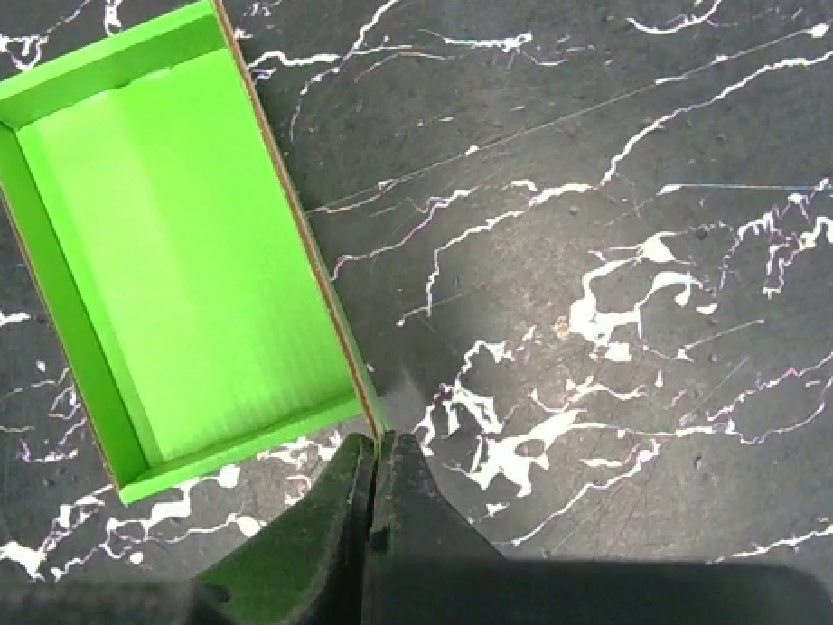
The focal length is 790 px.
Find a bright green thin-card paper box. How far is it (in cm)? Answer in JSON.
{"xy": [138, 168], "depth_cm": 25.2}
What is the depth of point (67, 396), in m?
0.263
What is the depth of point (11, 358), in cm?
26.3
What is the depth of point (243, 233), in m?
0.251
